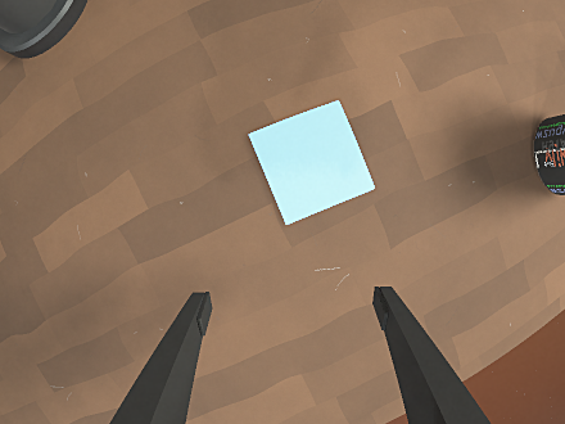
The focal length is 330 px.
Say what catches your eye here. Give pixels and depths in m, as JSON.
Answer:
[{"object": "tile", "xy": [311, 161], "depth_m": 0.206}]

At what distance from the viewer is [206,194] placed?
0.678ft

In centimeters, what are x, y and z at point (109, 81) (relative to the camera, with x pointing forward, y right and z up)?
(20.1, -12.0, 9.3)

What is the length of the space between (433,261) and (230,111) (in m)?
0.169

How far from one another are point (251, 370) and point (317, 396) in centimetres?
5.3

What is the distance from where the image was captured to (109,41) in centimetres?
19.9

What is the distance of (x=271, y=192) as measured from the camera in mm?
208

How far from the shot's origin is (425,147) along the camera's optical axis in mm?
210

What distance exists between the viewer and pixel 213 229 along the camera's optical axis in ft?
0.681

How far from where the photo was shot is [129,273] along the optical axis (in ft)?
0.678

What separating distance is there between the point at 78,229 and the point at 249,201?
12.3 centimetres

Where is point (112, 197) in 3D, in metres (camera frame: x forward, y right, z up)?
(0.204, -0.113, 0.012)

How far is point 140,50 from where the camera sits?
20.1cm

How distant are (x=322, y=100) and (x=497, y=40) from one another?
0.535 feet

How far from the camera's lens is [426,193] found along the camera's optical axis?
0.694 feet
